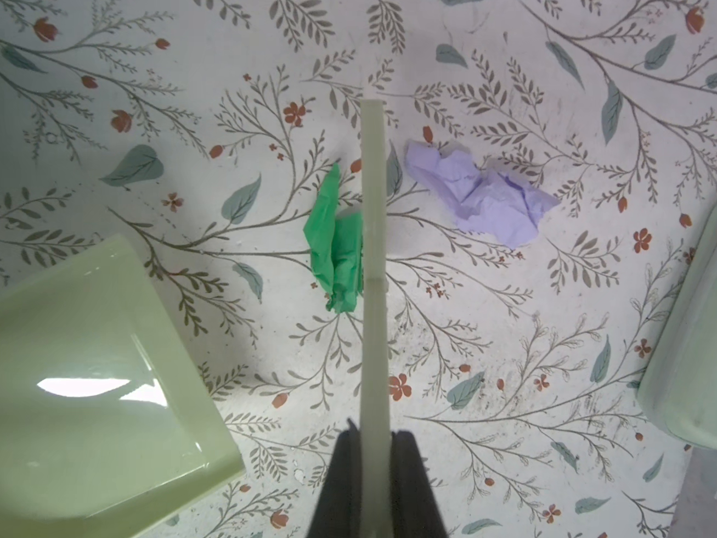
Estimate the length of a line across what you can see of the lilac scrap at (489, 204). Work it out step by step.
True size ~ 9.4 cm
Opposite edges: (405, 161), (537, 228)
Size in pixels = sqrt((537 - 405)**2 + (228 - 161)**2) = 148 px
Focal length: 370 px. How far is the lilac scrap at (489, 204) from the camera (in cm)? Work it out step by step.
Distance from the camera = focal length * true size / size in pixels = 370 * 9.4 / 148 = 23.5 cm
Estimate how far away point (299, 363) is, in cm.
24.2
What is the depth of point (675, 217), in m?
0.278
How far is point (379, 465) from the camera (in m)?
0.080
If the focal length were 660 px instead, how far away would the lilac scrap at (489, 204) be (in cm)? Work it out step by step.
Distance from the camera = focal length * true size / size in pixels = 660 * 9.4 / 148 = 41.9 cm
